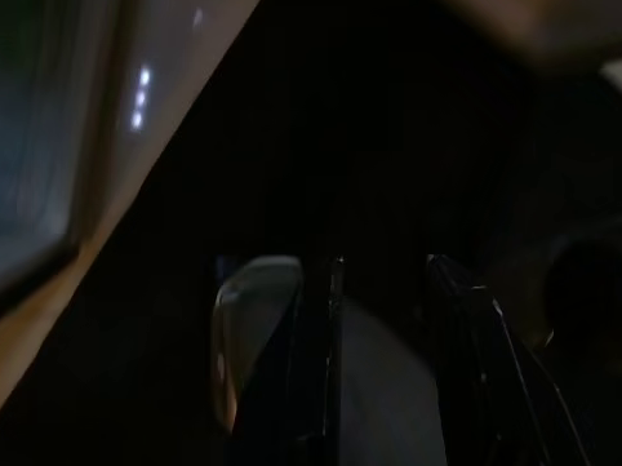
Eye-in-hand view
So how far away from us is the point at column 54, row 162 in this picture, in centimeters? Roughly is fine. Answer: 51 centimeters.
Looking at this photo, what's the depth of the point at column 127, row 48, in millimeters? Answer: 579 millimeters.
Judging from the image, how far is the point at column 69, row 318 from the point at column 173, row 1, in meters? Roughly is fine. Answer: 0.37 meters.
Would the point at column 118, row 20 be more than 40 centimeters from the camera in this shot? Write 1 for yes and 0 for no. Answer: 1
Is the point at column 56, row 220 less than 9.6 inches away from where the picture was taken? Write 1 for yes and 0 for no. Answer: 0
